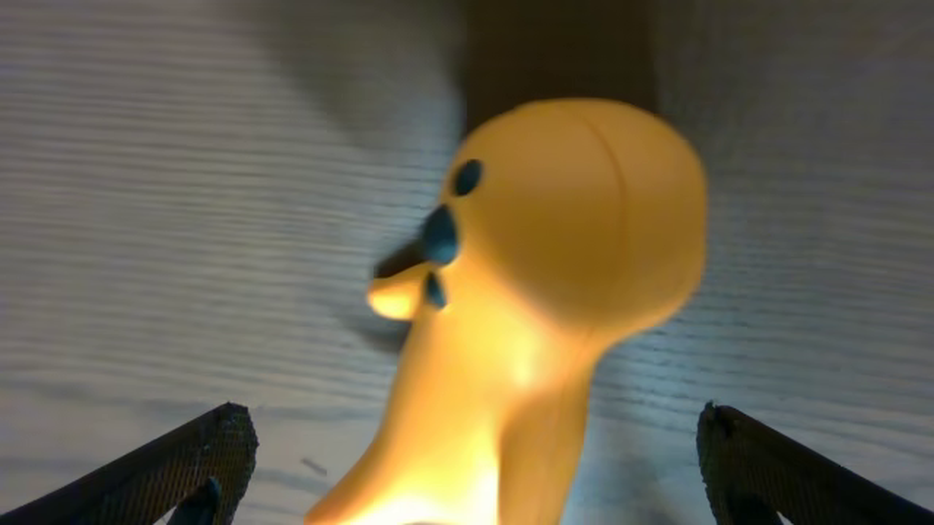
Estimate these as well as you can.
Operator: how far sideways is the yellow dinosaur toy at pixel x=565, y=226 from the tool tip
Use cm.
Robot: 1.9 centimeters right
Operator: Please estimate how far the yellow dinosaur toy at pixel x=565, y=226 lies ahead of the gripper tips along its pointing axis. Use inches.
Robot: 0.6 inches
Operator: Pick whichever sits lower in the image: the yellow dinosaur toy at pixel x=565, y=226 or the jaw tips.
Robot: the jaw tips
